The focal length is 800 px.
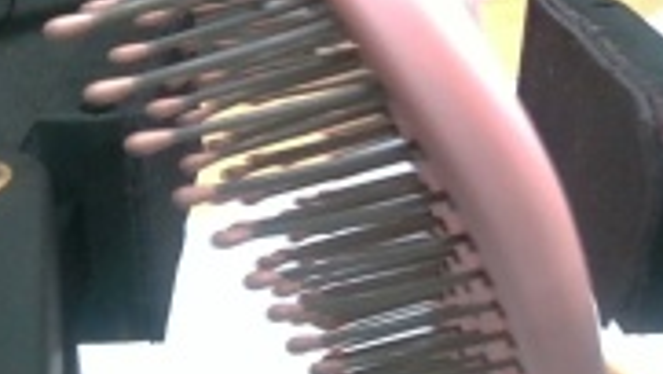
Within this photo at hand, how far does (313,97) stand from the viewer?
0.278 feet

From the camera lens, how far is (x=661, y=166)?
84 millimetres

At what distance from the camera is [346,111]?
8.4cm

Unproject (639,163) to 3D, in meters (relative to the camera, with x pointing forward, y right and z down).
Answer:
(0.088, 0.034, -0.003)

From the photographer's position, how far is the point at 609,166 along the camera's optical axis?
94 millimetres

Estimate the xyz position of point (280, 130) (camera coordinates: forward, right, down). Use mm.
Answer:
(86, -6, -6)

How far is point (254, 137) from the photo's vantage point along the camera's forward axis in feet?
0.28

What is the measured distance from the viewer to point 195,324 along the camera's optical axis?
0.29m

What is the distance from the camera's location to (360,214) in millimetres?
89

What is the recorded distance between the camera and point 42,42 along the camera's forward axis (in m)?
1.66

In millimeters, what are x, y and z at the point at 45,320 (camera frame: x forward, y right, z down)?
(61, -22, 10)

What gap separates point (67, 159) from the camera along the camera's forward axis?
0.279ft
